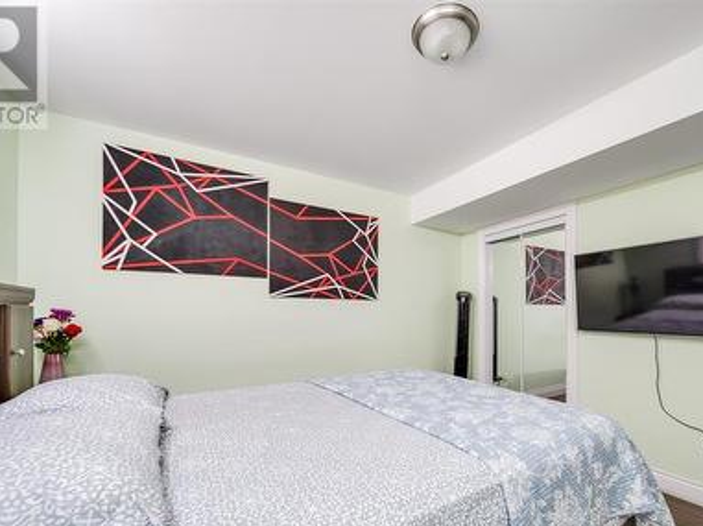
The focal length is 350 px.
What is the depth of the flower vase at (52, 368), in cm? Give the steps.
Endpoints: (51, 353), (51, 381)
Actual span ≈ 15.5 cm
Apparent span = 381 - 353 = 28 px
Distance from the camera = focal length × actual span / apparent span = 350 × 15.5 / 28 = 193.8 cm
